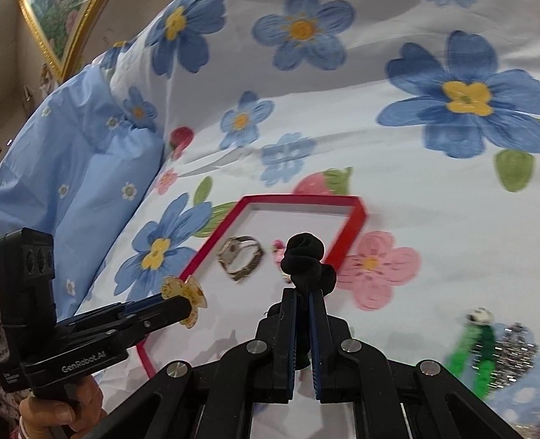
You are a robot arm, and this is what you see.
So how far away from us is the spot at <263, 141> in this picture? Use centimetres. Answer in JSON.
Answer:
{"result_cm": 46.5}
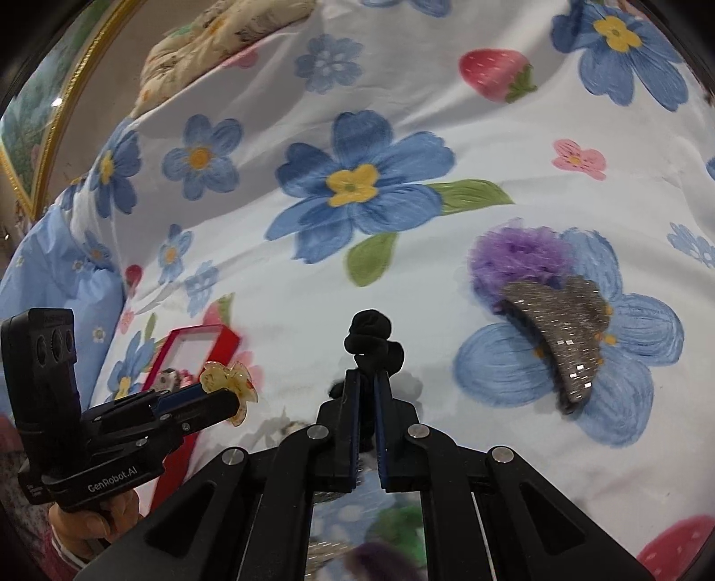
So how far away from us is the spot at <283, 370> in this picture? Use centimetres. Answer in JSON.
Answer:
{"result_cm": 23.6}
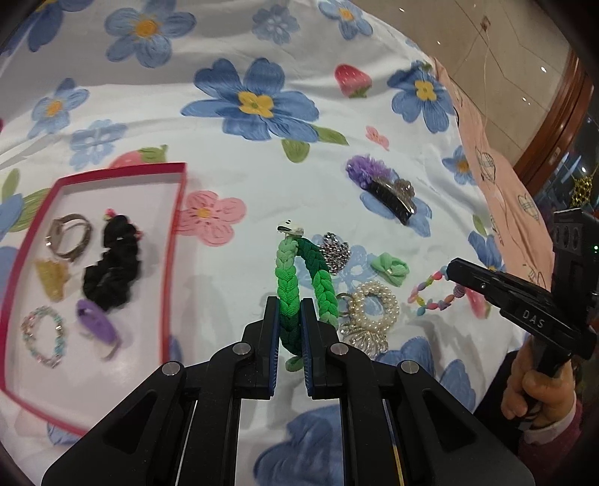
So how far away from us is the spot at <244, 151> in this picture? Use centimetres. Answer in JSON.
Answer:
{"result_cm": 31.3}
